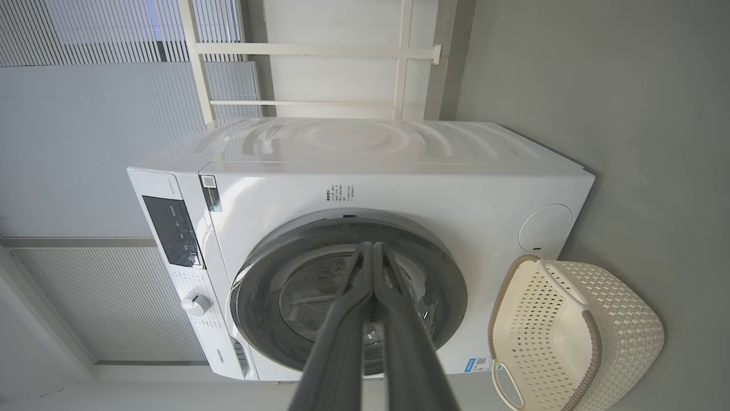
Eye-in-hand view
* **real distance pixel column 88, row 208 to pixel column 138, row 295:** 626 mm
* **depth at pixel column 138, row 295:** 1763 mm
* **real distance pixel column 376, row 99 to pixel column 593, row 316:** 1029 mm
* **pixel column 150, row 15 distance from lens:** 1150 mm
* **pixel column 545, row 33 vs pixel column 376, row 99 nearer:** pixel column 545, row 33
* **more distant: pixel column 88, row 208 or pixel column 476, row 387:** pixel column 88, row 208
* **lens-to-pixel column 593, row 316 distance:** 361 mm
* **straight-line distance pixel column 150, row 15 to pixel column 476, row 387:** 1966 mm
